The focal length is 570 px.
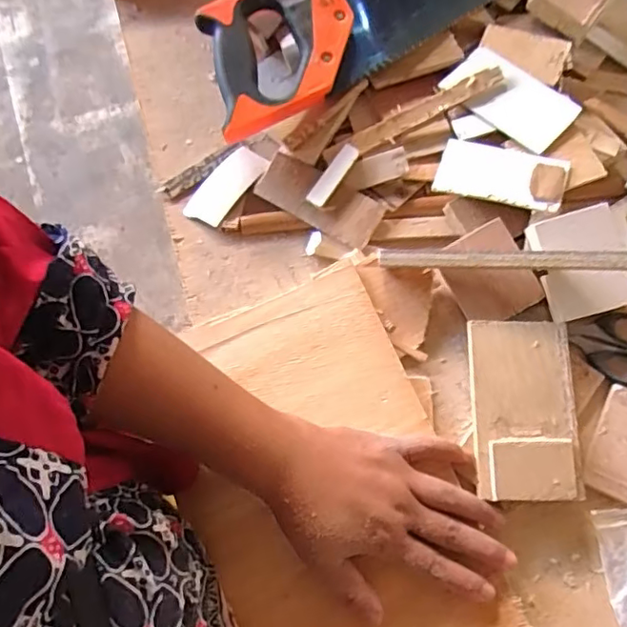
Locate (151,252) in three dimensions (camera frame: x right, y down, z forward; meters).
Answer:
(-0.372, -0.141, 1.315)

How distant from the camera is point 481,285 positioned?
17.47 inches

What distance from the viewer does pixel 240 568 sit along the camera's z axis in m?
0.41

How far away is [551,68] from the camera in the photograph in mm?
473

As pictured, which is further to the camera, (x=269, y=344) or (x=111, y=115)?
(x=111, y=115)

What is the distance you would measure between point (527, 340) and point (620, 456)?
104mm

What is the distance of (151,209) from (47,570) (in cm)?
116.5

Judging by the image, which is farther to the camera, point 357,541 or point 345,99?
point 345,99

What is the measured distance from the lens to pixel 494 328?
43.0 cm

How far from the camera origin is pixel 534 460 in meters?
0.39

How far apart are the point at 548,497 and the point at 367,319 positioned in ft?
0.58

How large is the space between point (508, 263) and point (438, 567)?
219mm

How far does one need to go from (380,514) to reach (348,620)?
0.08 m

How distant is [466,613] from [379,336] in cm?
19.7

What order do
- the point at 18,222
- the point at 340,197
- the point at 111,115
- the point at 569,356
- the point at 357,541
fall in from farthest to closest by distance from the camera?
the point at 111,115, the point at 340,197, the point at 569,356, the point at 357,541, the point at 18,222

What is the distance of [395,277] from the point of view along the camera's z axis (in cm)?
45.4

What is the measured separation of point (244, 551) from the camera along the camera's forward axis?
0.41 metres

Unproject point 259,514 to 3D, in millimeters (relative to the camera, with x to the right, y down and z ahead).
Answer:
(-38, 142, 408)

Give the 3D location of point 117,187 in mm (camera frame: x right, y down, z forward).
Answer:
(-453, -292, 1331)

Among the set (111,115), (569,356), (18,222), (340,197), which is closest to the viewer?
(18,222)

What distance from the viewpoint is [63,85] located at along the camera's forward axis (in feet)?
4.55

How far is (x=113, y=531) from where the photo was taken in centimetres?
31.6

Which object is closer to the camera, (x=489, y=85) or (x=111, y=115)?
(x=489, y=85)
